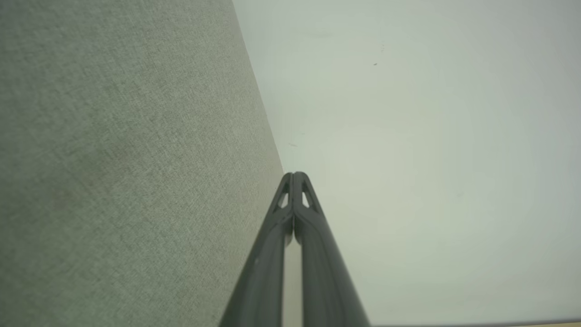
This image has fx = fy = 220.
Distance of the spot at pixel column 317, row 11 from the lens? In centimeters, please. 40.5 cm, roughly.
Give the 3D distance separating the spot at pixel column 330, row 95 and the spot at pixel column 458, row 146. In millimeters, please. Close to 317 mm.
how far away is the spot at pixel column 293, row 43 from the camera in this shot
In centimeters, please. It's roughly 43.7 cm from the lens.
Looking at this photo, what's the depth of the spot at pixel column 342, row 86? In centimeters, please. 46.1 cm.
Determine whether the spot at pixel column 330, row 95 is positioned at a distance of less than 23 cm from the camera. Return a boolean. False
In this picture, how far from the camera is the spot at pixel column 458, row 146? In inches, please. 19.2 in from the camera.
